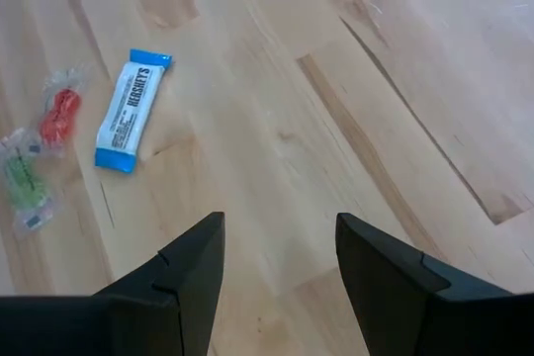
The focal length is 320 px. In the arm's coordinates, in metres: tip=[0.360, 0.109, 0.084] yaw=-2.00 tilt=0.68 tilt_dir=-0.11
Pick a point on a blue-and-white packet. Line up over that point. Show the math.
Blue-and-white packet: at (131, 97)
Spot straight below the gripper: (312, 246)
Offset right in the image ≈ -0.124 m
Offset up in the image ≈ 0.106 m
Image right, in the arm's axes = (cos(yaw), sin(yaw)) = (cos(-2.00), sin(-2.00)) = (-0.416, -0.909)
Image up, in the arm's axes = (-sin(yaw), cos(yaw)) = (0.909, -0.416)
Move = offset right × image right + offset up × image up = -0.124 × (-0.416, -0.909) + 0.106 × (0.909, -0.416) = (0.148, 0.069) m
Goal = tip + move = (0.360, 0.109) + (0.148, 0.069) = (0.508, 0.178) m
Length of the move = √(0.148² + 0.069²) = 0.163 m
Lined up before moving (within 0.02 m)? 0.163 ≥ 0.02, so no
